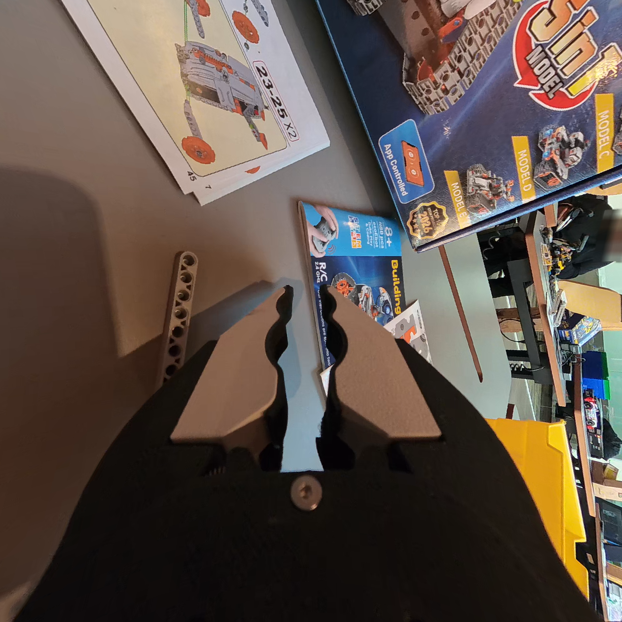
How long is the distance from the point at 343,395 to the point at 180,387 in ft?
0.156

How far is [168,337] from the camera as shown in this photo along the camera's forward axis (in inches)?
4.31

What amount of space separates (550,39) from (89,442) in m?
0.304

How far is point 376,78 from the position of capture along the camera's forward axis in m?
0.178

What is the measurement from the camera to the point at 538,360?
64.89 inches

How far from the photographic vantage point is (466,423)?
0.067m

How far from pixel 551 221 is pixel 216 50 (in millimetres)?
1571

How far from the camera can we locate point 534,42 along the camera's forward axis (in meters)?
0.153

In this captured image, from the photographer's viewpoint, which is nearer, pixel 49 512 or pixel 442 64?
pixel 49 512

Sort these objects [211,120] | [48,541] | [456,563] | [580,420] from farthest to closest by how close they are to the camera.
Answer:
1. [580,420]
2. [211,120]
3. [48,541]
4. [456,563]

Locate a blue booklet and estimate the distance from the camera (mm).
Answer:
(356, 249), 207 mm

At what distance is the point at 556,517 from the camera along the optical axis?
0.196 metres

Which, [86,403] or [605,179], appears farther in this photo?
[605,179]

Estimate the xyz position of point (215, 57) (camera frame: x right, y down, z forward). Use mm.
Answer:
(-51, -135, 138)

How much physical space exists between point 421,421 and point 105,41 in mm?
181

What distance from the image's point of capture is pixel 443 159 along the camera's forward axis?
0.193m

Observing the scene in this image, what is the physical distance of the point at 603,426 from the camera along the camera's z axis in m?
1.993

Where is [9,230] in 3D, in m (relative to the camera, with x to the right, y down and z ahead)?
(-0.099, -0.026, 0.085)

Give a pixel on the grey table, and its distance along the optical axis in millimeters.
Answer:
(84, 235), 98 millimeters
